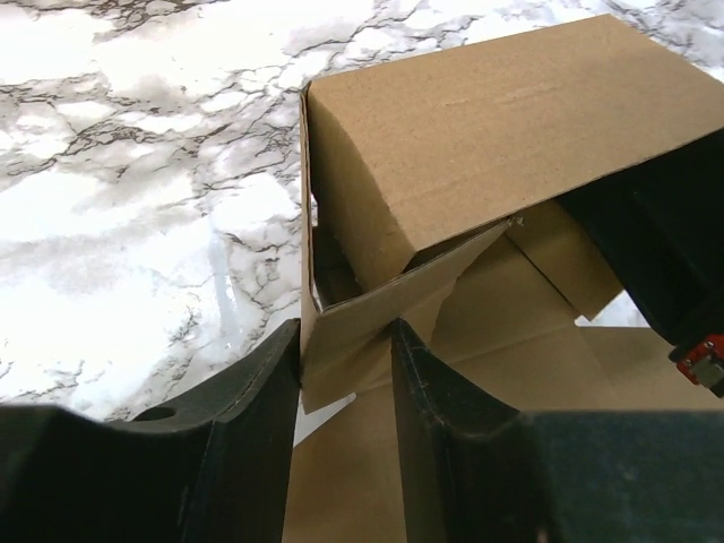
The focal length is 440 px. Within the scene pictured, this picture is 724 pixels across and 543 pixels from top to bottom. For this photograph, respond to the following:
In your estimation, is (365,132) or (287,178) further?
(287,178)

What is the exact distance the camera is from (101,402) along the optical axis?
20.3 cm

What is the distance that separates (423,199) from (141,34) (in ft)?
0.715

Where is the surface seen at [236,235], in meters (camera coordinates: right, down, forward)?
(-0.066, -0.021, 0.228)

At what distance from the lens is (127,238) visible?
215 mm

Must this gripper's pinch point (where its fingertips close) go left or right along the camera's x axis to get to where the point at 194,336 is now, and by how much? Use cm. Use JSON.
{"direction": "left", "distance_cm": 7.8}

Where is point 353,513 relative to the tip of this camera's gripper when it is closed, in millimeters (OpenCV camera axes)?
(2, 80, 35)

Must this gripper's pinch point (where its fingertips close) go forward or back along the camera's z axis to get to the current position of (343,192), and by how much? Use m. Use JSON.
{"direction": "back", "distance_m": 0.035}

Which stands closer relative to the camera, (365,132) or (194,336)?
(365,132)

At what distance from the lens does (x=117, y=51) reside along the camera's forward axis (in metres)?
0.224

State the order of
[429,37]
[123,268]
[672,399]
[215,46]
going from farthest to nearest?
[429,37]
[215,46]
[123,268]
[672,399]

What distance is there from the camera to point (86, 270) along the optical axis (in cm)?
20.8

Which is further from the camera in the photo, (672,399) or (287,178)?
(287,178)

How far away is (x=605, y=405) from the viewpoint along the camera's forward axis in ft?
0.614

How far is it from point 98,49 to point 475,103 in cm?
21.1

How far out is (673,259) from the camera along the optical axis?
135 millimetres

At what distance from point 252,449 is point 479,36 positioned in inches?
11.25

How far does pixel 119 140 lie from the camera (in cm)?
21.9

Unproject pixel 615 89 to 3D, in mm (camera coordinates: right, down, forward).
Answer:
(66, -49, 116)

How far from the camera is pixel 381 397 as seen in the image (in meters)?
0.208

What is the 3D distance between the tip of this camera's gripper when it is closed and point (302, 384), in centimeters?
2.4

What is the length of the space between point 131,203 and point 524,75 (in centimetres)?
18.7

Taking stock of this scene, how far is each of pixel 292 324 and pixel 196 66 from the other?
16.9 centimetres

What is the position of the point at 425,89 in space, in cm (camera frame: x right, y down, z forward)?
(1.5, -4.7, 11.0)

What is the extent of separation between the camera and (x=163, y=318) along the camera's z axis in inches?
8.44

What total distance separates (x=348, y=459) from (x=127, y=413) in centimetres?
10.6

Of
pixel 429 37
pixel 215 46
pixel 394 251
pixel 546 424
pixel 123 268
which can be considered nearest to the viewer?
pixel 546 424
